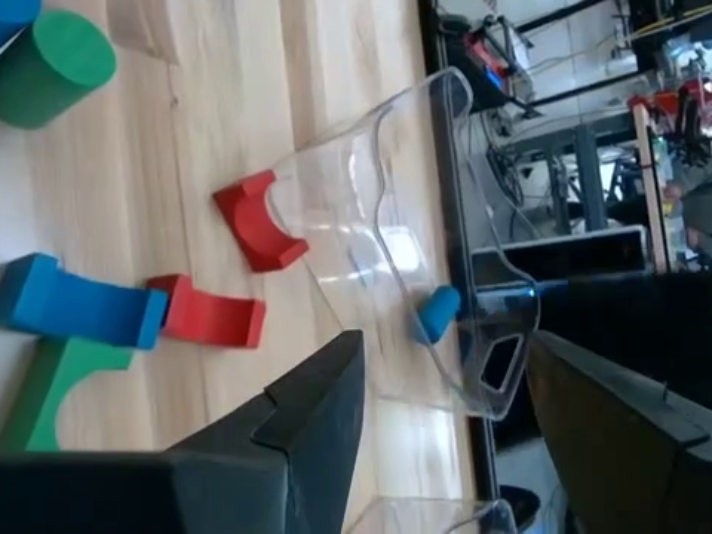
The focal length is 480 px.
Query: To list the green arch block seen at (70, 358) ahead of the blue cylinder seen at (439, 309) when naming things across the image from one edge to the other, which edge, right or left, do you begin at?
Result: left
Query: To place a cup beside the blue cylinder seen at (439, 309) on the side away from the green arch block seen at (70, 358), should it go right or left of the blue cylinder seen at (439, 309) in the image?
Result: right
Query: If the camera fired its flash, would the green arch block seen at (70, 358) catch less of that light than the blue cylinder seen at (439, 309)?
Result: no
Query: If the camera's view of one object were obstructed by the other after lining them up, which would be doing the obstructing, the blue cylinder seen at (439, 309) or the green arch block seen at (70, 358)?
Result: the green arch block
